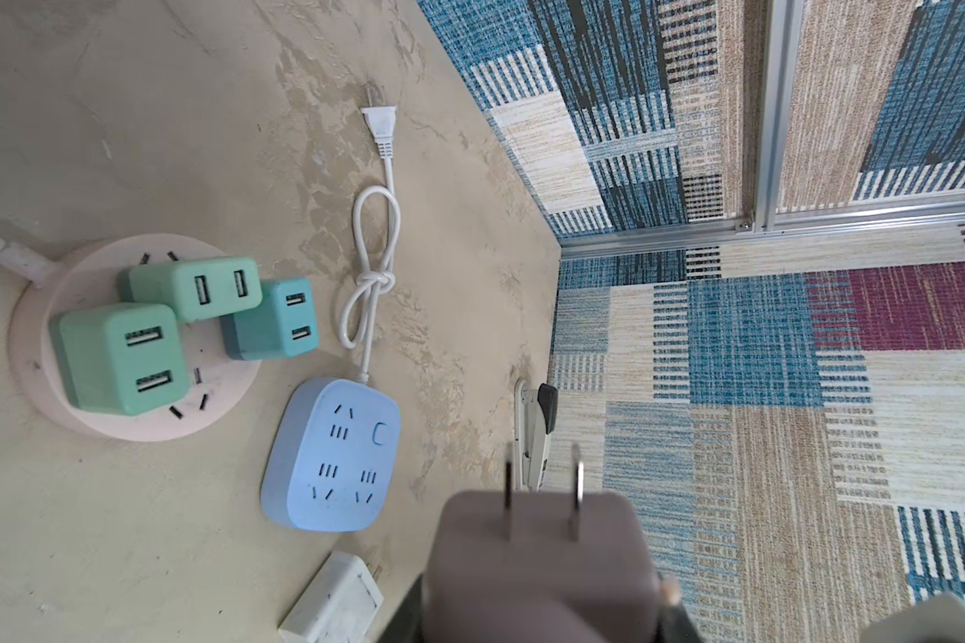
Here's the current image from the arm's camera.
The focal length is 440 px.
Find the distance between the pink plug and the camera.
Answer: I'd say 0.075 m.
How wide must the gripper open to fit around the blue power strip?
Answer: I'd put it at 0.099 m.
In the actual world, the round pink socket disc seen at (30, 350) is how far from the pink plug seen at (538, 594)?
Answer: Approximately 0.248 m.
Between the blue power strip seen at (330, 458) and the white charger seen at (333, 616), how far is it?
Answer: Somewhere around 0.104 m.
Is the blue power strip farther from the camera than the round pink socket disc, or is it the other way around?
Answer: The blue power strip is deeper.
